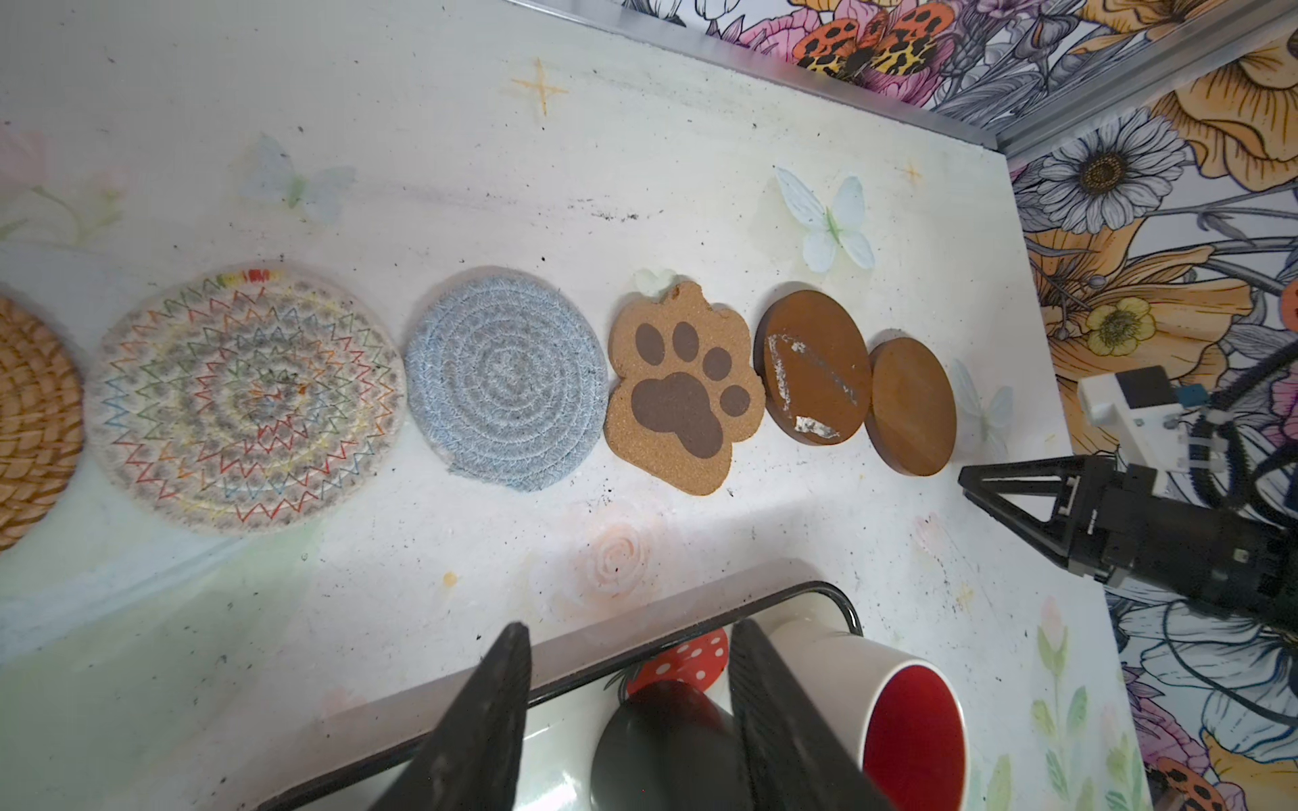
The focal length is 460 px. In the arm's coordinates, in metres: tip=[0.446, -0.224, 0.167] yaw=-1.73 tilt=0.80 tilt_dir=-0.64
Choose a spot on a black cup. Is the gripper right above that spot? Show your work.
Black cup: pixel (660, 751)
Where the gripper would land: (496, 565)
Gap right in the image ≈ 0.070 m
Gap up in the image ≈ -0.075 m
Image right, in the arm's axes = (cos(yaw), sin(yaw)) = (cos(-1.73), sin(-1.73)) = (-0.159, -0.987)
Image up, in the arm's axes = (-sin(yaw), cos(yaw)) = (0.987, -0.159)
Move = gap right * image right + gap up * image up = 0.070 * (-0.159, -0.987) + (-0.075) * (0.987, -0.159) = (-0.085, -0.057) m
Goal = tip + move = (0.446, -0.224) + (-0.085, -0.057) = (0.361, -0.281) m
Length of the move = sqrt((-0.085)^2 + (-0.057)^2) = 0.102 m
Lined up (within 0.02 m)? 0.102 >= 0.02, so no
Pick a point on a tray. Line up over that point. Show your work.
Tray: pixel (829, 593)
Where the gripper would land: (496, 565)
Gap right in the image ≈ 0.211 m
Gap up in the image ≈ -0.028 m
Image right, in the arm's axes = (cos(yaw), sin(yaw)) = (cos(-1.73), sin(-1.73)) = (-0.159, -0.987)
Image up, in the arm's axes = (-sin(yaw), cos(yaw)) = (0.987, -0.159)
Move = gap right * image right + gap up * image up = 0.211 * (-0.159, -0.987) + (-0.028) * (0.987, -0.159) = (-0.061, -0.204) m
Goal = tip + move = (0.446, -0.224) + (-0.061, -0.204) = (0.385, -0.428) m
Length of the move = sqrt((-0.061)^2 + (-0.204)^2) = 0.213 m
Lined up before moving (within 0.02 m)? 0.213 >= 0.02, so no
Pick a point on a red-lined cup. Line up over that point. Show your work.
Red-lined cup: pixel (906, 730)
Where the gripper would land: (496, 565)
Gap right in the image ≈ 0.219 m
Gap up in the image ≈ -0.089 m
Image right, in the arm's axes = (cos(yaw), sin(yaw)) = (cos(-1.73), sin(-1.73)) = (-0.159, -0.987)
Image up, in the arm's axes = (-sin(yaw), cos(yaw)) = (0.987, -0.159)
Move = gap right * image right + gap up * image up = 0.219 * (-0.159, -0.987) + (-0.089) * (0.987, -0.159) = (-0.123, -0.202) m
Goal = tip + move = (0.446, -0.224) + (-0.123, -0.202) = (0.323, -0.426) m
Length of the move = sqrt((-0.123)^2 + (-0.202)^2) = 0.237 m
Lined up before moving (within 0.02 m)? 0.237 >= 0.02, so no
